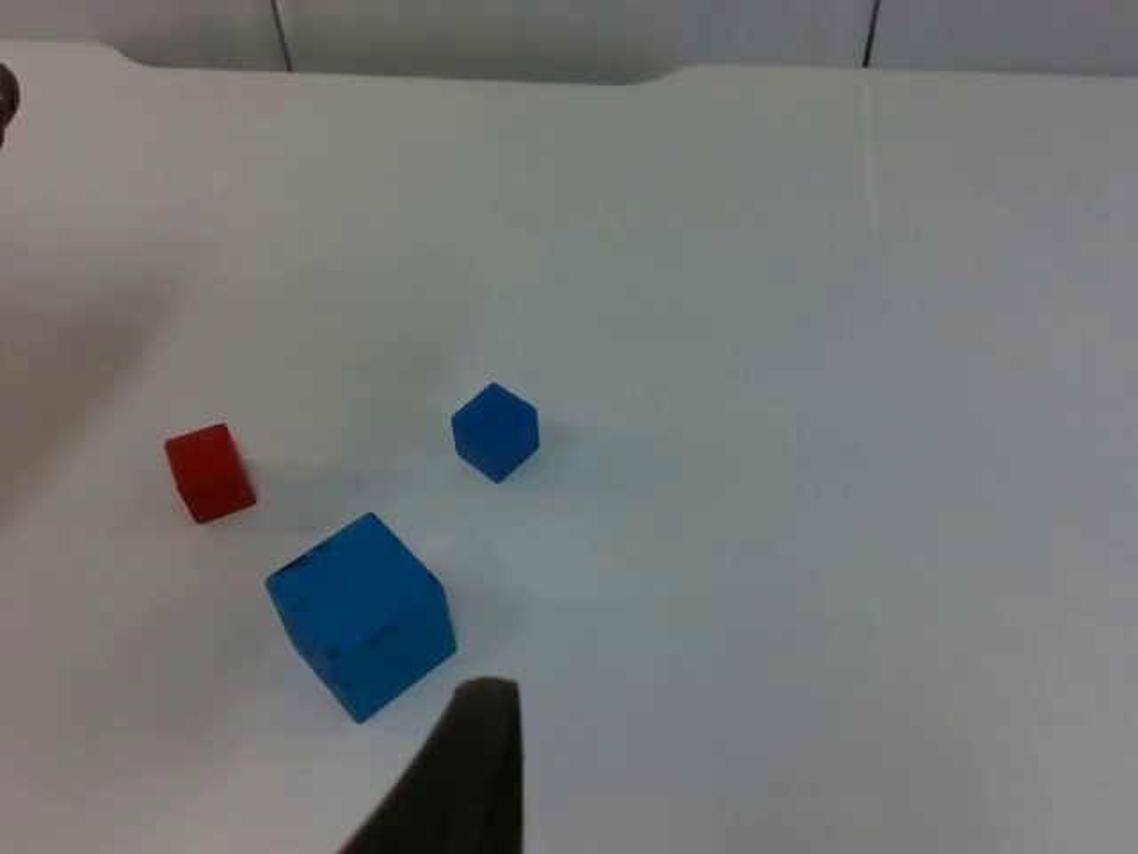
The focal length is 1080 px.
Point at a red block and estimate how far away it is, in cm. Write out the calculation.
Location: (210, 474)
Opposite edges: (193, 431), (225, 516)
Size in the image = sqrt((225 - 193)^2 + (516 - 431)^2) = 91 px
Real size: about 4.1 cm
Distance = focal length * real size / size in the image = 1080 * 4.1 / 91 = 48.7 cm
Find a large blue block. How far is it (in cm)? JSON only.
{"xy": [361, 614], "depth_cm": 40.0}
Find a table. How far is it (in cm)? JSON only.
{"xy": [802, 265], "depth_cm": 59.4}
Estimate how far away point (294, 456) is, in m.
0.517
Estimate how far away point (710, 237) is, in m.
0.614
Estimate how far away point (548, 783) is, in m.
0.406
